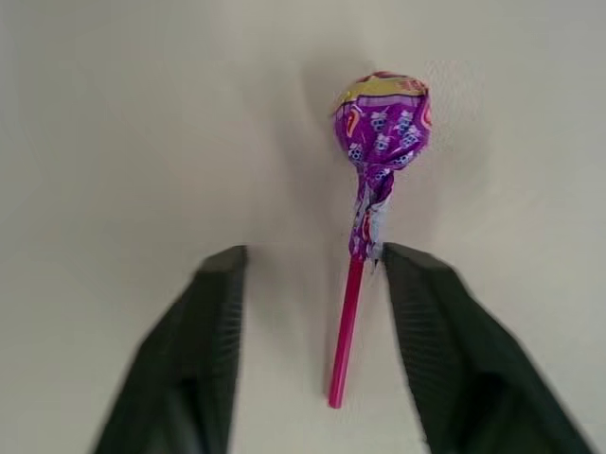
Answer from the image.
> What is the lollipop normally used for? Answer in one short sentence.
It is a sweet treat that people lick or suck.
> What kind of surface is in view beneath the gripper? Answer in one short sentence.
It is a plain, pale, smooth-looking surface.
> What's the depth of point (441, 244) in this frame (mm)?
103 millimetres
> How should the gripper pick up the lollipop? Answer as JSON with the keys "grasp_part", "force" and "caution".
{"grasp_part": "stick", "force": "gentle", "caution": "avoid bending the stick or tearing the wrapper"}
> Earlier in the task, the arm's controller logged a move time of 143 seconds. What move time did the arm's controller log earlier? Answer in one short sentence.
The controller logged a move time of 143 seconds.
